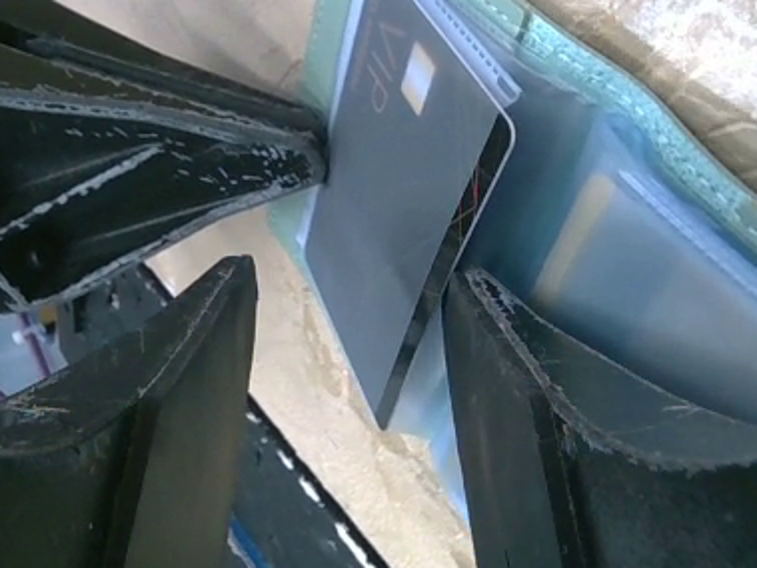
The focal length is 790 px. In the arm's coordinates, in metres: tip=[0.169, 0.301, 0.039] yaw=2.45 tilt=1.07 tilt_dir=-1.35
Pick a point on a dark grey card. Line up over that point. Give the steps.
Dark grey card: pixel (412, 127)
Spot straight below the gripper: (404, 257)
Error right in the image ≈ 0.002 m
Error up in the image ≈ 0.028 m
Image right, in the arm's axes = (cos(yaw), sin(yaw)) = (cos(2.45), sin(2.45)) = (-0.770, 0.638)
Image up, in the arm's axes = (-sin(yaw), cos(yaw)) = (-0.638, -0.770)
Move = error right × image right + error up × image up = 0.002 × (-0.770, 0.638) + 0.028 × (-0.638, -0.770) = (-0.019, -0.020) m
Goal = tip + move = (0.169, 0.301) + (-0.019, -0.020) = (0.150, 0.281) m
Distance to move = √((-0.019)² + (-0.020)²) = 0.028 m
Lined up to begin with (within 0.02 m)? 0.028 ≥ 0.02, so no
